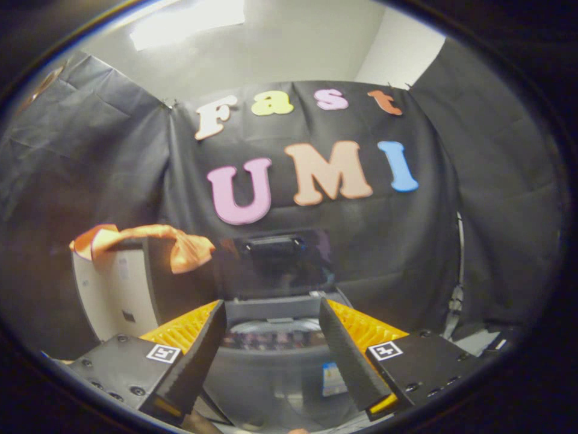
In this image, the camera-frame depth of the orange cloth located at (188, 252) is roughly 34.5cm.
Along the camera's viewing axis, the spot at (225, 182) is 85.0cm out.
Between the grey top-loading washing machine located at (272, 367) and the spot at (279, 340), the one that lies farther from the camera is the spot at (279, 340).
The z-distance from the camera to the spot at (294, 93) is 90.1cm.
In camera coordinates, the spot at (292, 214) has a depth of 79.4cm.
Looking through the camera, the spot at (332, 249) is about 76.4cm away.
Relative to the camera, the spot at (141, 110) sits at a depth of 72.6cm.
